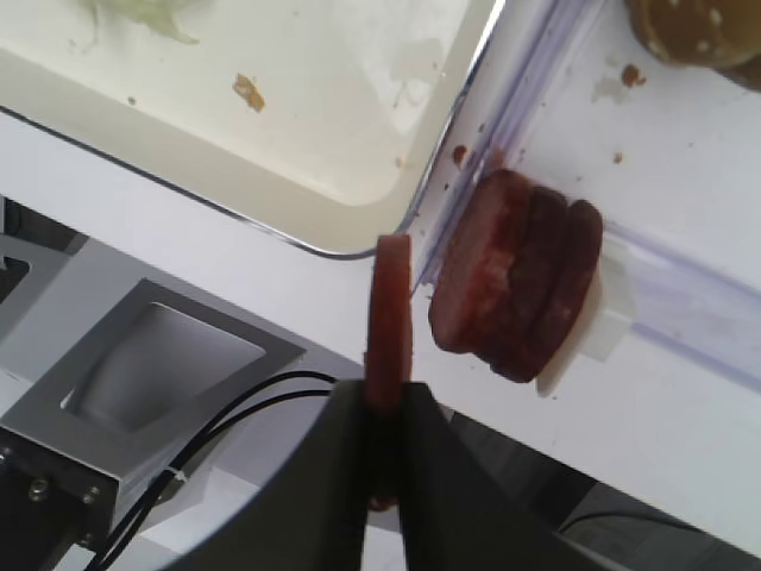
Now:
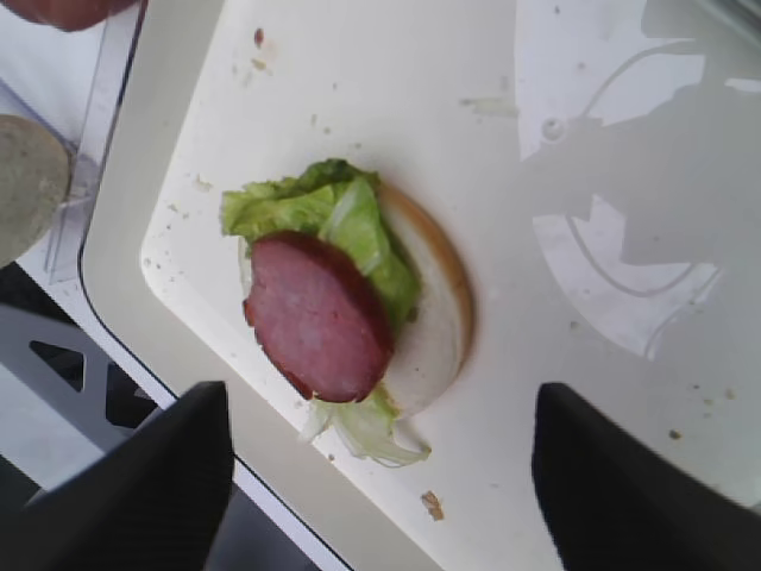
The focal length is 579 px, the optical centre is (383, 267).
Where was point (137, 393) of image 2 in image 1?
out of view
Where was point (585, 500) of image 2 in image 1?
on the gripper
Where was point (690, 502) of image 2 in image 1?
on the gripper
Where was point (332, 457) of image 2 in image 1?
[132, 100]
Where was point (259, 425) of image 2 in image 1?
[35, 86]
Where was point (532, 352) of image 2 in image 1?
out of view
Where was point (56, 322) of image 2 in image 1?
out of view
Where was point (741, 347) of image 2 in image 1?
out of view
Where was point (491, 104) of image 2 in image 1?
out of view
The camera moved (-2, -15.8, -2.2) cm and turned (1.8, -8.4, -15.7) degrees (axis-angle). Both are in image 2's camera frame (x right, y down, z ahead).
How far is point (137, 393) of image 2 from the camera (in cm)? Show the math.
Same point in image 1: out of view, so can't triangulate
Depth: about 51.7 cm
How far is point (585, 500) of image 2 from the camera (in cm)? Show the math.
Same point in image 1: it moves with the camera, so can't triangulate
Depth: about 9.3 cm
